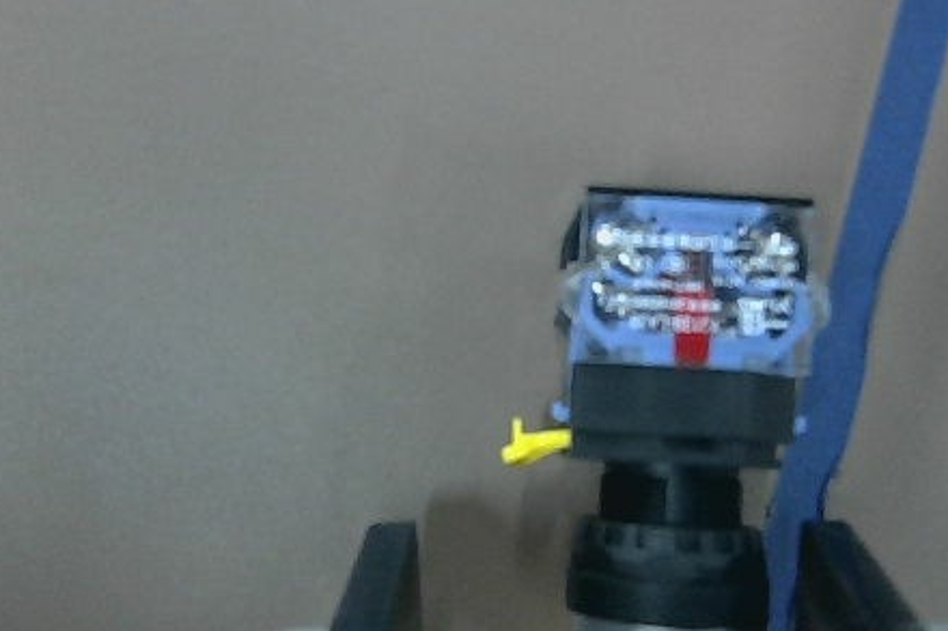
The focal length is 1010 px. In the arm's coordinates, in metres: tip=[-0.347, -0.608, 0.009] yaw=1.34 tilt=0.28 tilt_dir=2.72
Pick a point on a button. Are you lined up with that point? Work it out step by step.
Button: pixel (688, 360)
Going straight down, the gripper lands at: (609, 579)
Offset right in the image ≈ 0.008 m
Offset up in the image ≈ 0.034 m
Image right, in the arm's axes = (cos(yaw), sin(yaw)) = (cos(1.34), sin(1.34)) = (0.229, 0.973)
Image up, in the arm's axes = (-sin(yaw), cos(yaw)) = (-0.973, 0.229)
Move = offset right × image right + offset up × image up = 0.008 × (0.229, 0.973) + 0.034 × (-0.973, 0.229) = (-0.031, 0.016) m
New position = tip + move = (-0.347, -0.608) + (-0.031, 0.016) = (-0.378, -0.592) m
Distance to move = √((-0.031)² + 0.016²) = 0.035 m
Lined up (within 0.02 m)? 0.035 ≥ 0.02, so no
